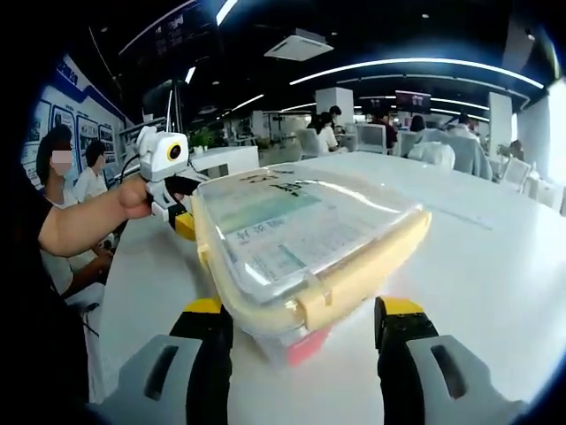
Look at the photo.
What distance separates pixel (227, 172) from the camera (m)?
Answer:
Approximately 1.94m.
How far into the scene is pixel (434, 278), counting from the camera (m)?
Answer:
Approximately 0.17m.
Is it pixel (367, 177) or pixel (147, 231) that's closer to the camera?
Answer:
Pixel (147, 231).
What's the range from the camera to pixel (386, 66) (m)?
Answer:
Approximately 3.11m.
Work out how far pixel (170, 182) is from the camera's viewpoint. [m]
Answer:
Approximately 0.23m.
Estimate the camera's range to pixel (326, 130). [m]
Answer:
Approximately 2.24m.
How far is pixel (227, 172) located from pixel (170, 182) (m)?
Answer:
Approximately 1.86m.
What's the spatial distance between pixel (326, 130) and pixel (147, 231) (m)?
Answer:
Approximately 2.35m.
